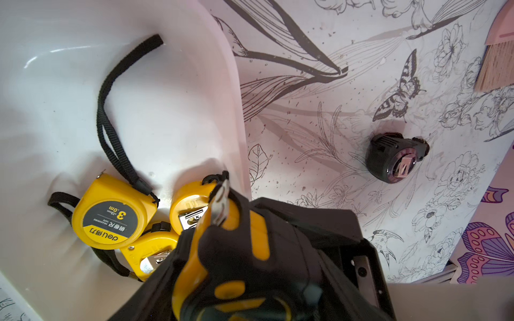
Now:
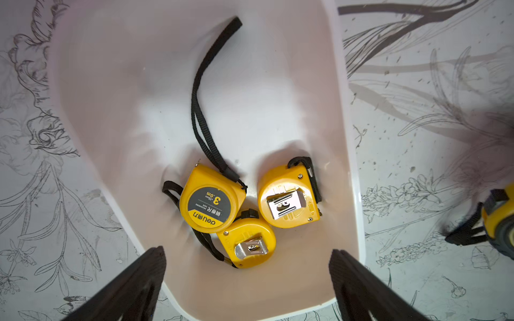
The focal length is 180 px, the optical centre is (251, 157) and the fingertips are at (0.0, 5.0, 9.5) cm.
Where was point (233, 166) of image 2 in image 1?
[146, 178]
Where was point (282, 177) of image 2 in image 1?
[195, 193]
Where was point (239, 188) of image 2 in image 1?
[149, 202]
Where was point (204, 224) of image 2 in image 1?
[103, 240]
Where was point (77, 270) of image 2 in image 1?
out of view
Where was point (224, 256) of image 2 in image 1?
[129, 271]
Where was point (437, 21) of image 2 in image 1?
[322, 82]
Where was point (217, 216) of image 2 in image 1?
[120, 231]
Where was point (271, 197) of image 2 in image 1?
[183, 212]
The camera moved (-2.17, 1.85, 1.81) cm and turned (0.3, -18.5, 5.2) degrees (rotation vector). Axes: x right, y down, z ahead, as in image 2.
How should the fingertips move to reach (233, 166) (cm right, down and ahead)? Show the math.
In image 1: (146, 178)
Lens distortion: small
Corrected for the turn = (146, 178) rotated by (-0.3, 18.5, -5.2) degrees = (215, 182)
Shift in x = 215 - 233 = -18 px
Pixels from centre = 215 - 251 = -36 px
Depth = (focal length · move right - pixels from centre · move ahead) / shift = (180 · (-2.17) - (-36) · 1.81) / (-18) = (-390.6 - (-65.16)) / (-18) = -325.44 / (-18) = 18.1 cm
Right of the camera = (x - centre x) · depth / focal length = (233 - 251) · 18.1 / 180 = -1.8 cm
Down from the camera = (y - centre y) · depth / focal length = (166 - 157) · 18.1 / 180 = 0.9 cm
From the fingertips = (right, down, depth) - fingertips = (-1.8, 0.9, 18.1) - (0.0, 5.0, 9.5) = (-1.8, -4.1, 8.6) cm
Would closing now pinch that exact spot? no
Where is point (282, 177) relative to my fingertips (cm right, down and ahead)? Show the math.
In image 1: (195, 193)
Lens distortion: small
Corrected for the turn = (195, 193) rotated by (-0.3, 18.5, -5.2) degrees = (258, 195)
Shift in x = 258 - 282 = -24 px
Pixels from centre = 258 - 251 = 7 px
Depth = (focal length · move right - pixels from centre · move ahead) / shift = (180 · (-2.17) - 7 · 1.81) / (-24) = (-390.6 - 12.67) / (-24) = -403.27 / (-24) = 16.8 cm
Right of the camera ≈ 2.9 cm
Down from the camera ≈ 1.7 cm
From the fingertips = (right, down, depth) - fingertips = (2.9, 1.7, 16.8) - (0.0, 5.0, 9.5) = (2.9, -3.3, 7.3) cm
Would closing now pinch that exact spot? no
